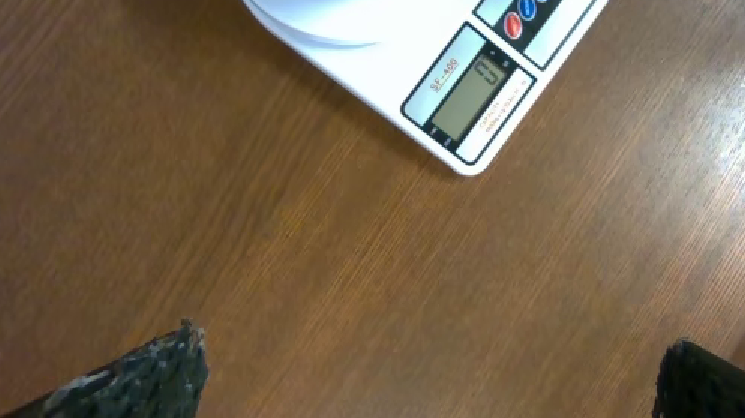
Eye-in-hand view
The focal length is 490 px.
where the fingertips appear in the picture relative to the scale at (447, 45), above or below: below
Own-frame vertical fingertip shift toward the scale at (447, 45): up
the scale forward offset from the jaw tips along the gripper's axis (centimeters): 22
